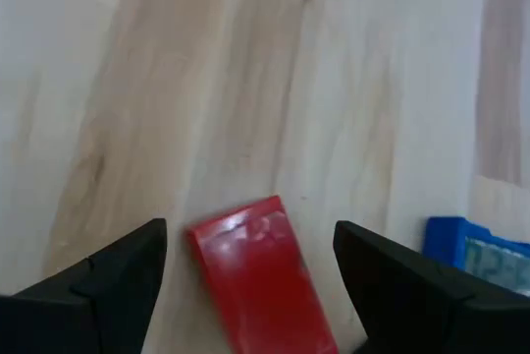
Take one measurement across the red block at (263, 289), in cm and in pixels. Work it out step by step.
Real span ≈ 3.6 cm
Endpoints: (216, 307), (308, 272)
Span in pixels = √((308 - 216)² + (307 - 272)²) = 98 px
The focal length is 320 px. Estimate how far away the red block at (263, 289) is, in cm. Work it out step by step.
Depth = focal length × real span / span in pixels = 320 × 3.6 / 98 = 11.8 cm
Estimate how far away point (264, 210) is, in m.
0.116
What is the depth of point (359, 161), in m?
0.141
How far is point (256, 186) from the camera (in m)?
0.129
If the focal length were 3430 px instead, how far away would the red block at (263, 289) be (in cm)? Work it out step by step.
Depth = focal length × real span / span in pixels = 3430 × 3.6 / 98 = 126.0 cm
